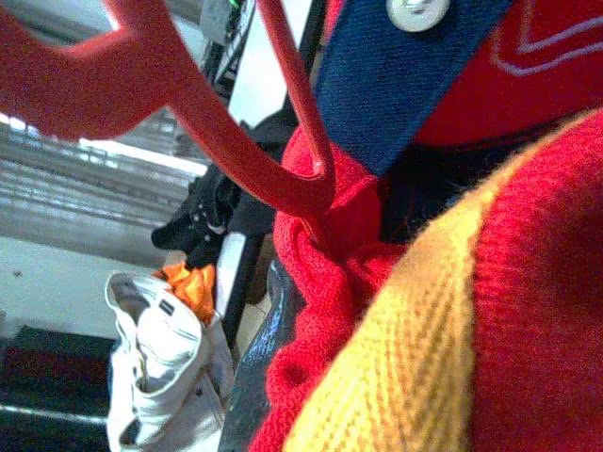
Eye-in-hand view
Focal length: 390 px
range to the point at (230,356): 0.558m
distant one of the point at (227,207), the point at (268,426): the point at (227,207)
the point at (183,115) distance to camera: 0.075m
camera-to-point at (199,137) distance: 0.078m
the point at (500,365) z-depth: 0.068m
